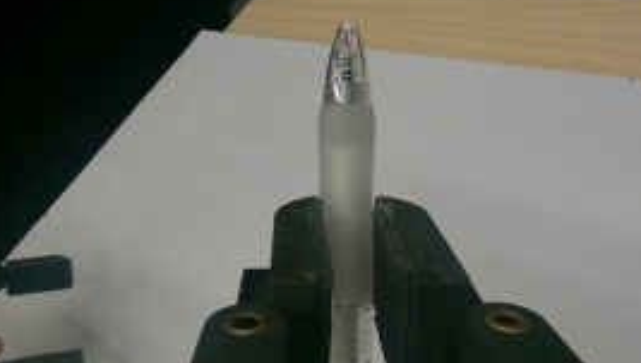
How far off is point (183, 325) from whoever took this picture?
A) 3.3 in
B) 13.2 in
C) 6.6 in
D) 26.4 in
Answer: B
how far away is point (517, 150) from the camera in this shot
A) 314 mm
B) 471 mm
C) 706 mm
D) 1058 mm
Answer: A
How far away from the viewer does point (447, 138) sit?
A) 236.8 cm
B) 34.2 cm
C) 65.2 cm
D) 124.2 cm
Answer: B
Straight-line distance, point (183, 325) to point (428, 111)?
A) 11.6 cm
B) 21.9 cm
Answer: B
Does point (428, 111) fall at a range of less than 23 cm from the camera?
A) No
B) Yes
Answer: A
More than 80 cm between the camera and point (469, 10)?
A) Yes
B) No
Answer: B
